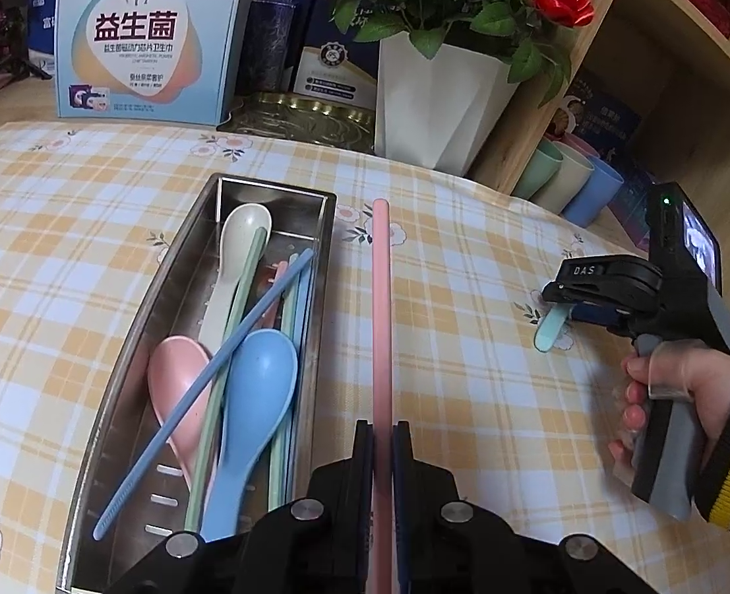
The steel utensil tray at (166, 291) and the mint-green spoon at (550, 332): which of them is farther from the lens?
the mint-green spoon

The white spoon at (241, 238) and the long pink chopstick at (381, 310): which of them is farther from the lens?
the white spoon

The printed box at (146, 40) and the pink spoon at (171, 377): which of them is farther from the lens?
the printed box

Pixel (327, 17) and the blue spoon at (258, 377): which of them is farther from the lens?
pixel (327, 17)

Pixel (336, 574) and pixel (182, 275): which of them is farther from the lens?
pixel (182, 275)

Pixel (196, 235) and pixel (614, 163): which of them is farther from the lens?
pixel (614, 163)

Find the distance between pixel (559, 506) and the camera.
211 millimeters

